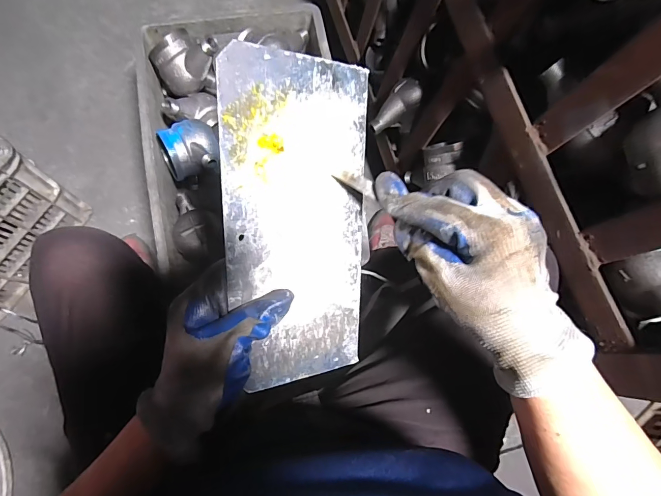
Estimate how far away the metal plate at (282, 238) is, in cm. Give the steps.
Edges: (290, 50), (290, 382)
Real size ≈ 24.9 cm
Size in pixels = 382 − 50 = 332 px
Focal length ≈ 360 px
Distance = focal length × real size / size in pixels = 360 × 24.9 / 332 = 27.0 cm
